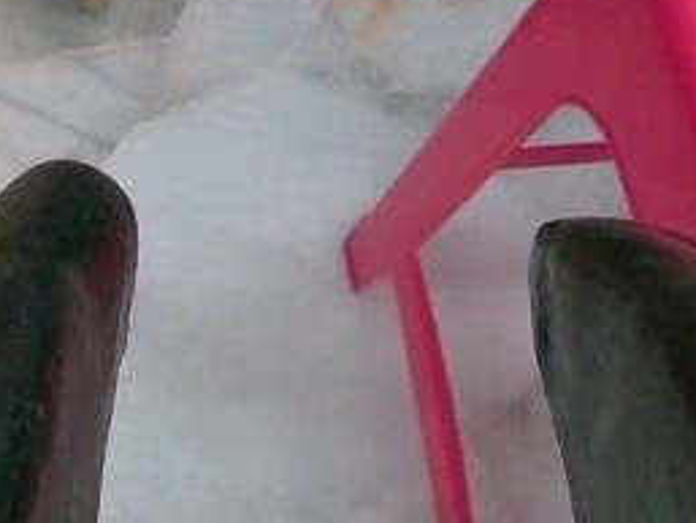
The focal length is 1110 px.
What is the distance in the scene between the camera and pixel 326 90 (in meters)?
0.84

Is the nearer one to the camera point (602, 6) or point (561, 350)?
point (561, 350)

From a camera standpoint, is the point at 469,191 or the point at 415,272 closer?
the point at 469,191

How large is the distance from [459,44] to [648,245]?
0.80m

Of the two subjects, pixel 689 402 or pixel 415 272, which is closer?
pixel 689 402

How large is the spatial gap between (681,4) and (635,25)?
19 millimetres

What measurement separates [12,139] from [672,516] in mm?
780

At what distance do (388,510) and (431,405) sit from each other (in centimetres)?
12.3

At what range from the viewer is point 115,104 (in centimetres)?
81.7

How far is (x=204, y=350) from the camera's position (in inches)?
29.98

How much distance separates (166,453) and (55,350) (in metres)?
0.69

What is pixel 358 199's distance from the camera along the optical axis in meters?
0.81

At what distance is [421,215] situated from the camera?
636 mm

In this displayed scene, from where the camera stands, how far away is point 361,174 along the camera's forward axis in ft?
2.69

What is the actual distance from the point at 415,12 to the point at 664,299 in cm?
82.0

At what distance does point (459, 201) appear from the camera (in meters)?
0.58

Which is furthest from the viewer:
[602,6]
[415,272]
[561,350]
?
[415,272]

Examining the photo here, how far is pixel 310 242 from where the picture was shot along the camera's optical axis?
0.80m

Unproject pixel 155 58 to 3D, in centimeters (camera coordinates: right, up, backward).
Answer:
(-15.0, 15.7, -83.5)

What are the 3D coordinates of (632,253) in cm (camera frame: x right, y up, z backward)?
(2.2, 0.1, -9.0)

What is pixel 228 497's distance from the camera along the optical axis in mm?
732

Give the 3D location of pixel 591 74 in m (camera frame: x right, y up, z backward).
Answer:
(0.091, 0.071, -0.421)

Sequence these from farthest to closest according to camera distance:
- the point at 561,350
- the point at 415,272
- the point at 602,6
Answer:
the point at 415,272
the point at 602,6
the point at 561,350
